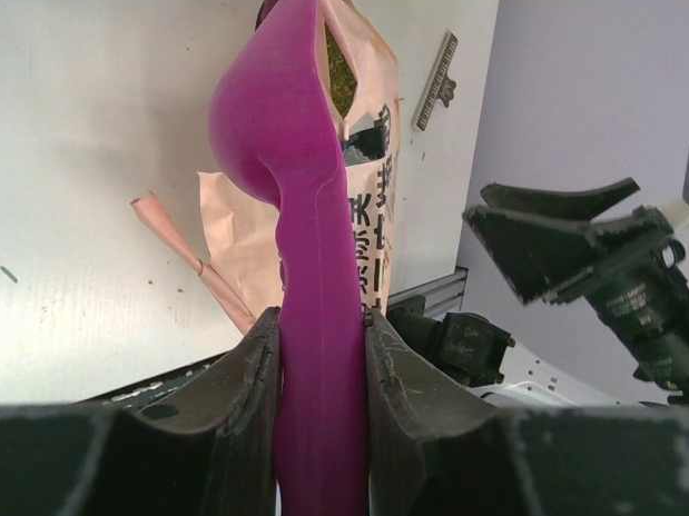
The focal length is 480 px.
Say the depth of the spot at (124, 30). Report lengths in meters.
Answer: 0.267 metres
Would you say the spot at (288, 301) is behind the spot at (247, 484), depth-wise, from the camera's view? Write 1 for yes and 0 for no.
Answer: 1
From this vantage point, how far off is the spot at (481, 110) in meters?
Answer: 0.866 metres
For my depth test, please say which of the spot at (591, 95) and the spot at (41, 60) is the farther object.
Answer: The spot at (591, 95)
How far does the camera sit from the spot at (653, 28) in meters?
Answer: 0.721 metres
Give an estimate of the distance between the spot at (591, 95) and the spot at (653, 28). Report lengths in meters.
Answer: 0.117 metres
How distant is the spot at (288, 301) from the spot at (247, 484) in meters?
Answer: 0.059 metres
